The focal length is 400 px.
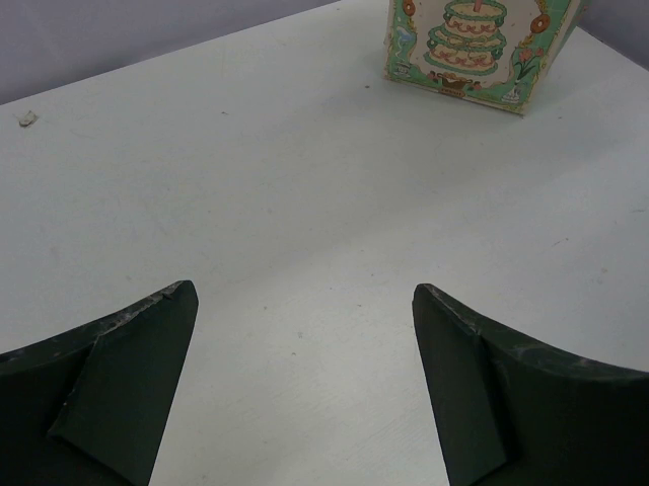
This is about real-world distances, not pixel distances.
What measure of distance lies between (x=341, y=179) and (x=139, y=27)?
1.286 ft

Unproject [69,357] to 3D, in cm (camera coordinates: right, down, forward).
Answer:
(-4.9, 2.2, 7.8)

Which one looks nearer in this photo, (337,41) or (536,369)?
(536,369)

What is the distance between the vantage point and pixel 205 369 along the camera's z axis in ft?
1.205

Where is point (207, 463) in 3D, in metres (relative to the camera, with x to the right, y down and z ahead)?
(-0.091, 0.180, 0.328)

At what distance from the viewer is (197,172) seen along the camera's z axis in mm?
487

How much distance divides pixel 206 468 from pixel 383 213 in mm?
306

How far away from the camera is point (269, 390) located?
1.172ft

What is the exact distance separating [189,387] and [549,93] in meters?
0.593

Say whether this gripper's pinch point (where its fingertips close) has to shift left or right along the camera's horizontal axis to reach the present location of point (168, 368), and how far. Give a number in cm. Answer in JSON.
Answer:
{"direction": "left", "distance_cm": 4.2}

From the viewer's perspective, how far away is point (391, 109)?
1.767ft

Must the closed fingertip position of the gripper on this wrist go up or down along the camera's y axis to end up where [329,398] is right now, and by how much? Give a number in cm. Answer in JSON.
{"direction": "down", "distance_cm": 11.8}

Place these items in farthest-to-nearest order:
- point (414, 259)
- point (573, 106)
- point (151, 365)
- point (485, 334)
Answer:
1. point (573, 106)
2. point (414, 259)
3. point (151, 365)
4. point (485, 334)

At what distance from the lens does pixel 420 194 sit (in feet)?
1.529

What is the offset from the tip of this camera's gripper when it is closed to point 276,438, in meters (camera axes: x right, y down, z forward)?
(-0.029, 0.147, 0.188)

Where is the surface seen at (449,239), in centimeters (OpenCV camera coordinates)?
(14.5, -0.8, 43.5)

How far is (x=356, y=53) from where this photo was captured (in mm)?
602

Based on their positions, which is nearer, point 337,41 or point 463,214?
point 463,214

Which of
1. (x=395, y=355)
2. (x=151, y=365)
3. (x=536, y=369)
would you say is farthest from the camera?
(x=395, y=355)

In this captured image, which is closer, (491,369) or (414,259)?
(491,369)

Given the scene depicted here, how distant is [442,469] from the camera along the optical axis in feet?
1.063

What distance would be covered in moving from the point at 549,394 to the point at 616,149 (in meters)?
0.575

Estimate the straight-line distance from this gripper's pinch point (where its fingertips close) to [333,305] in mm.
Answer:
253

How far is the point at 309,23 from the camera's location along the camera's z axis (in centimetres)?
64.2

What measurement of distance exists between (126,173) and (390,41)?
376 millimetres

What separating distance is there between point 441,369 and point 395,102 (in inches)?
19.49

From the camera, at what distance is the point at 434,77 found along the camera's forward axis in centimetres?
53.7
